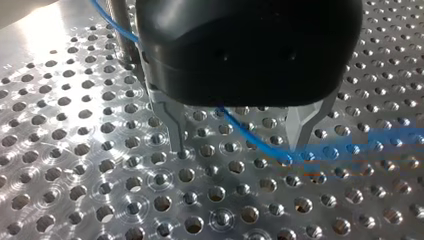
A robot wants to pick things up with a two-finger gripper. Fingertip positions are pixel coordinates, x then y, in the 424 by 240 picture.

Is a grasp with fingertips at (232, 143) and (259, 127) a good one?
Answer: Yes

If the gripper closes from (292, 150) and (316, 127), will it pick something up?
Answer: No

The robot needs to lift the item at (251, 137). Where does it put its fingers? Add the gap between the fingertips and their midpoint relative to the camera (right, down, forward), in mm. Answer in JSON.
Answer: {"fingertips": [[229, 145], [259, 121]], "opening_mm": 27, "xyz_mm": [18, 2, 186]}

